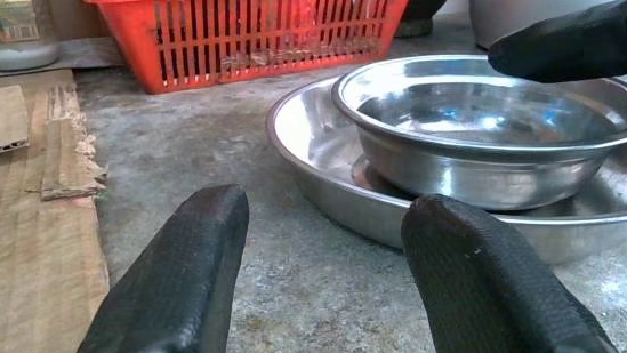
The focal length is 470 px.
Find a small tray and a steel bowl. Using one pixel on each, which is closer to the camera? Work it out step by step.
Small tray: pixel (310, 133), depth ~ 27.6 cm
Steel bowl: pixel (498, 152), depth ~ 16.7 cm
Compare the depths: 16.7 < 27.6
Closer to the camera: steel bowl
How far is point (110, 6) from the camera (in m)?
0.34
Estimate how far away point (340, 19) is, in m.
0.45
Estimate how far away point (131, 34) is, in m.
0.36
